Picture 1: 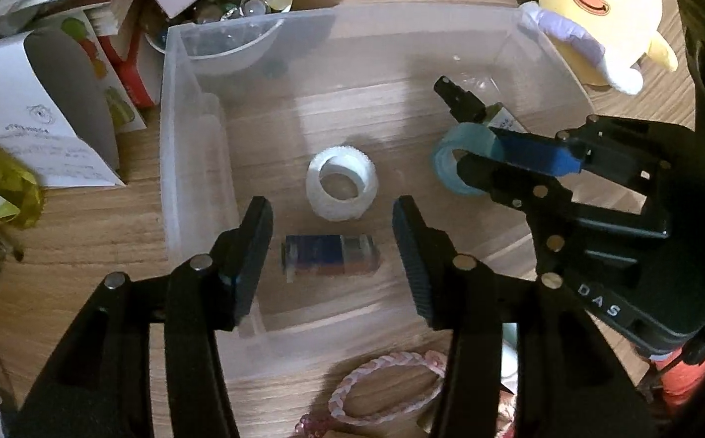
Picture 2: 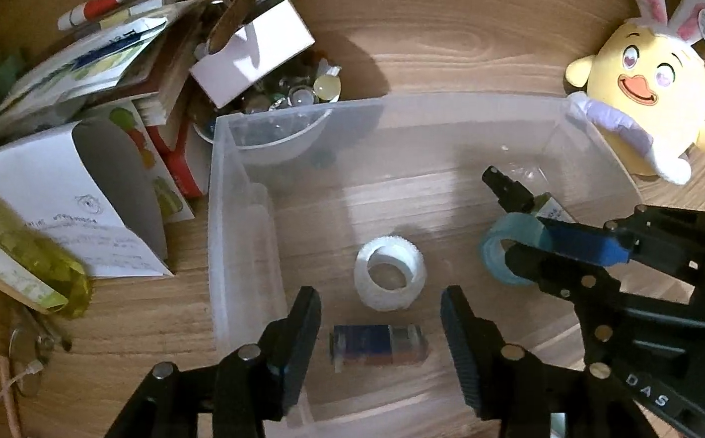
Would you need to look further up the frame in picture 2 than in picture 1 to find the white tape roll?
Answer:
no
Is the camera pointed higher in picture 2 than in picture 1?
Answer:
yes
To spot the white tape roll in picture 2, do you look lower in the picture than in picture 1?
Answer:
yes
